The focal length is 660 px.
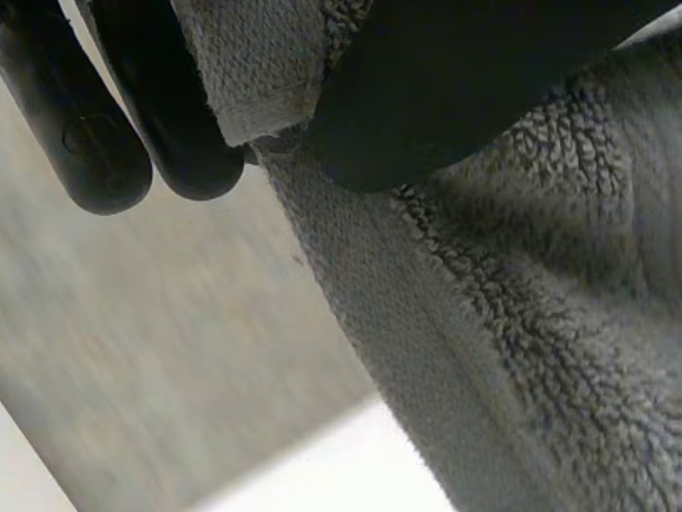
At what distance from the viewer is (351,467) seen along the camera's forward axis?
2.201ft

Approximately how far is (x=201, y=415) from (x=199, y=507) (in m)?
0.10

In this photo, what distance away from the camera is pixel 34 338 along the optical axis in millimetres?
671

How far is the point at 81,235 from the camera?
0.66 metres

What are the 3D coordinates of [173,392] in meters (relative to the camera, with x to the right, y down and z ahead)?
(-0.184, 0.148, 0.715)

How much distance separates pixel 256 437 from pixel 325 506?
0.14 meters

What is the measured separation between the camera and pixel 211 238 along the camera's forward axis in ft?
2.28

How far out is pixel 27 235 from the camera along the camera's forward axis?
65.0cm

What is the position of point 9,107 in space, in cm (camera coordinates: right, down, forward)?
(-33.4, -14.9, 62.4)

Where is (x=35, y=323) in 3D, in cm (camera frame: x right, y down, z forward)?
(-32.0, 7.1, 66.8)

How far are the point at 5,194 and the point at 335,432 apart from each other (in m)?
0.43

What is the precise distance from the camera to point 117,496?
0.72 metres

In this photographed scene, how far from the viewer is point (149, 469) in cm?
72.4

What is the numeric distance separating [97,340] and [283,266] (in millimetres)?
213

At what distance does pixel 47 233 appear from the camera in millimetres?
655

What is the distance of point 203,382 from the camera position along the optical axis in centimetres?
72.1

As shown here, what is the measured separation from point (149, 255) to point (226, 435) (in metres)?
0.22
